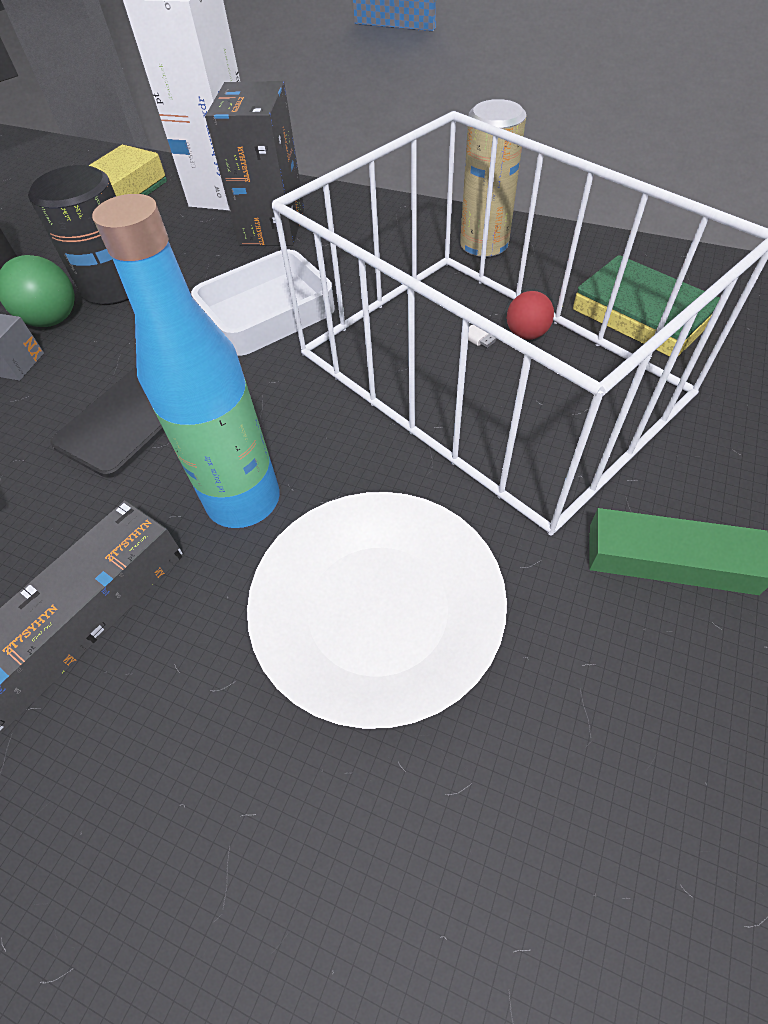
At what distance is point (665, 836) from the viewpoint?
12.75 inches

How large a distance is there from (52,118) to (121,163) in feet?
7.248

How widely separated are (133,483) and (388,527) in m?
0.217

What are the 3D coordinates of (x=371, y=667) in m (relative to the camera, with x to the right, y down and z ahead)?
(-0.008, 0.101, 0.382)

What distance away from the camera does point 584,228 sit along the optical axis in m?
0.665

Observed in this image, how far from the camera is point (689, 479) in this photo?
46.0 cm

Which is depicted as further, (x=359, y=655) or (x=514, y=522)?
(x=514, y=522)

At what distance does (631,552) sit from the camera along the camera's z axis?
1.309 feet

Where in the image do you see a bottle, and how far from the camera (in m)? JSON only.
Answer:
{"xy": [189, 369], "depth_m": 0.333}

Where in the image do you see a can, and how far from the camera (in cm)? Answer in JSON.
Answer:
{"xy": [479, 177], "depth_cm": 57.2}

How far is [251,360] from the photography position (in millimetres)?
563

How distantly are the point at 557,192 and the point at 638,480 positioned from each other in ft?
5.702

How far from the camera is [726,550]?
0.397m

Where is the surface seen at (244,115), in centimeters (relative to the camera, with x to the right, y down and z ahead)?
(-13.3, -37.9, 56.4)

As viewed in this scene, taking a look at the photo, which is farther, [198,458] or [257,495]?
[257,495]

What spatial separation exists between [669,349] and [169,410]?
435 mm

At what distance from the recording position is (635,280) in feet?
1.853

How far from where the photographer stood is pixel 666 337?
34.0 centimetres

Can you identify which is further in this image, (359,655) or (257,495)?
(257,495)
